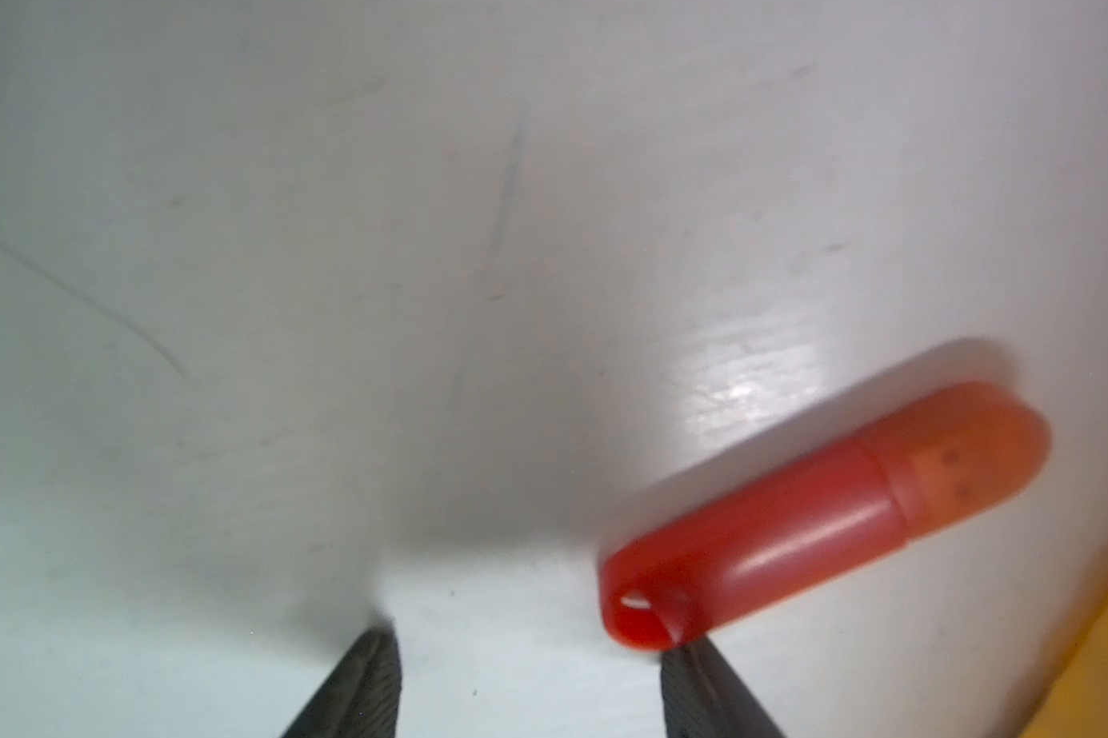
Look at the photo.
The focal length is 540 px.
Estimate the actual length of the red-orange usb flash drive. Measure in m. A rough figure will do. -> About 0.06 metres
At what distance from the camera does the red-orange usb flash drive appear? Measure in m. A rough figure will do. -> About 0.07 metres
